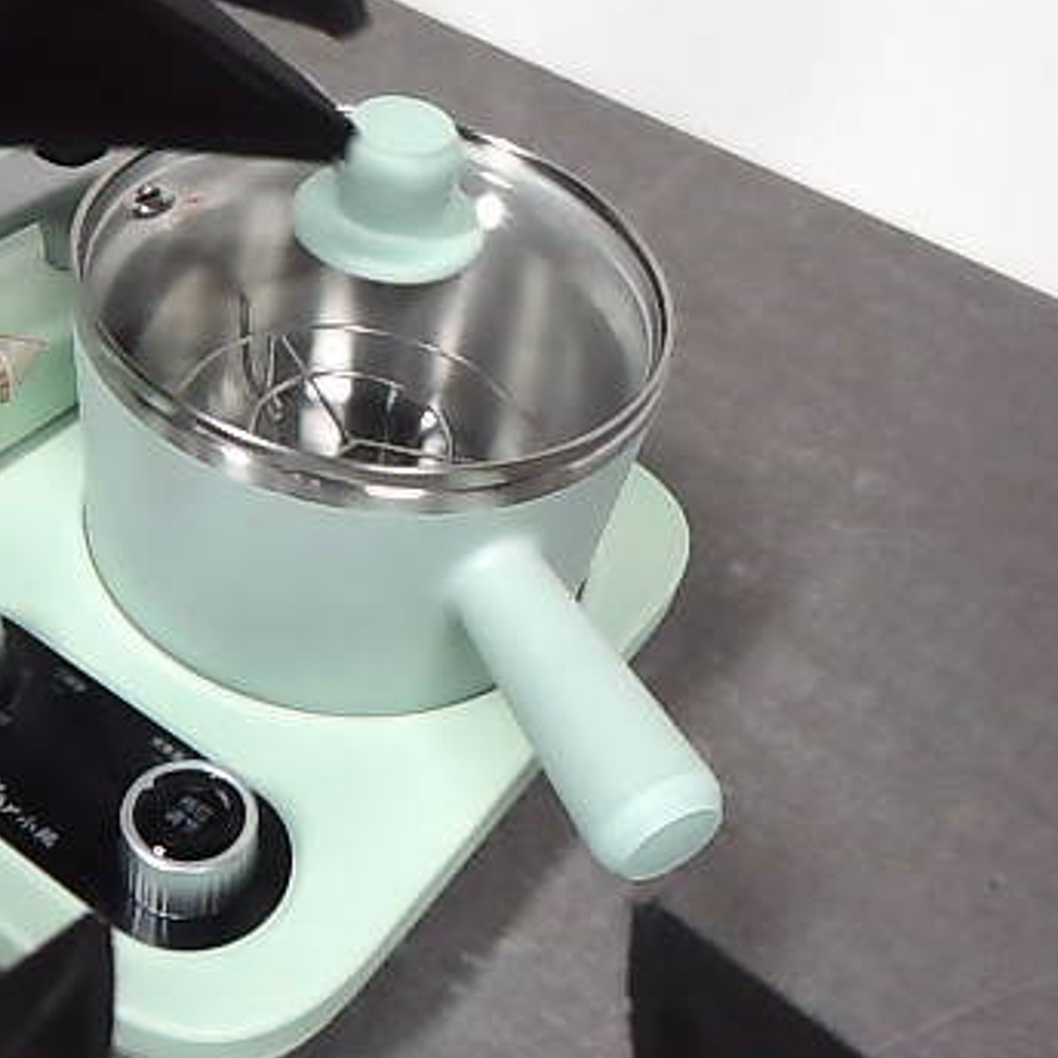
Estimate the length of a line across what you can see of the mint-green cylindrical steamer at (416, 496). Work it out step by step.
Physical span ≈ 14.6 cm
Endpoints: (87, 529), (622, 476)
Span in the image = √((622 - 87)² + (529 - 476)²) = 538 px
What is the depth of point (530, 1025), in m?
0.384
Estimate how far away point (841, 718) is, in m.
0.473
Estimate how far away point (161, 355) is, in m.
0.359
